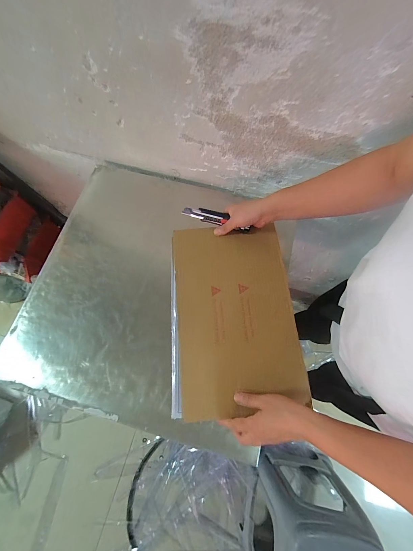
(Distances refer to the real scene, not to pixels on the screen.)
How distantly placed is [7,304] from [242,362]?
1899 millimetres

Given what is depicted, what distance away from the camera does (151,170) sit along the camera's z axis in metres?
0.713

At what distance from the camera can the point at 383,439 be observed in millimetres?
319

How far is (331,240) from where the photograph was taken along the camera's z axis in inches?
30.66

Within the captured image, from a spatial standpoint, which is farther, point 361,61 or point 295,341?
point 295,341

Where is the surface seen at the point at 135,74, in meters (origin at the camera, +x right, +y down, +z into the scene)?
(-0.142, -0.404, 0.463)

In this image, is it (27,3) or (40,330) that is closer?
(27,3)

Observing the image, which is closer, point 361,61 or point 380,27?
point 380,27

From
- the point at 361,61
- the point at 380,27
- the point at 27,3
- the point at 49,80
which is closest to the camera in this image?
the point at 380,27

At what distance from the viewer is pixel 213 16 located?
35.1cm

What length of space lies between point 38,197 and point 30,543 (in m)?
1.750

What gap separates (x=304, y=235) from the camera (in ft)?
2.611

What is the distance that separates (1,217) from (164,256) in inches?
36.91

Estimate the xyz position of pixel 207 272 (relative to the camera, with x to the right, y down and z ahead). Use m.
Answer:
(0.003, -0.007, 0.530)

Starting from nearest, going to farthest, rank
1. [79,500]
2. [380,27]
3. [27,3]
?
[380,27] → [27,3] → [79,500]

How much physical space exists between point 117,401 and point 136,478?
1.051 meters

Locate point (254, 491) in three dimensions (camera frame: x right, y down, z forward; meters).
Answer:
(0.213, 0.962, 1.049)

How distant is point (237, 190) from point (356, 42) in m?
0.380

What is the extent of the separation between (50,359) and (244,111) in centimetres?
68.8

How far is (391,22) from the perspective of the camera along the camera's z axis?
30.8cm

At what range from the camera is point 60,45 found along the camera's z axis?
0.458 m

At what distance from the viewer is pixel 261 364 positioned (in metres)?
0.473

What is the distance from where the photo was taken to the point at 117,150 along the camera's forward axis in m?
0.683
